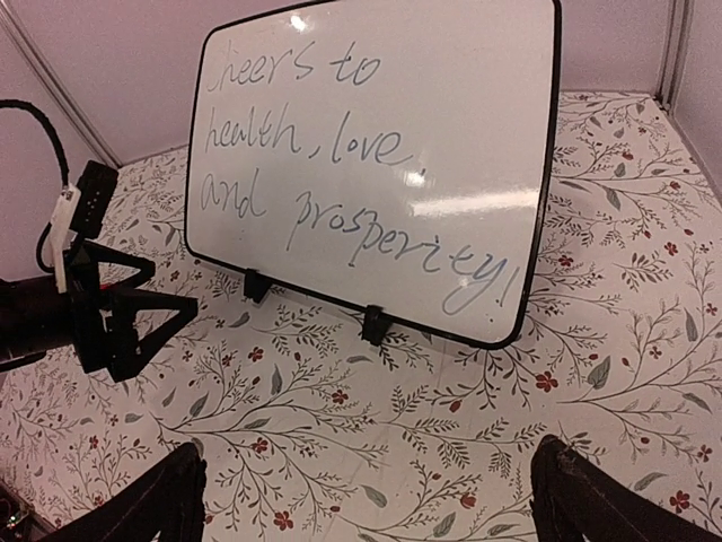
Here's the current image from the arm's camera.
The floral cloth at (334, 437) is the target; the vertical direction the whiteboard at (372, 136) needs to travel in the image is down.
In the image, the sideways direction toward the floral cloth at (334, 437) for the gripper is left.
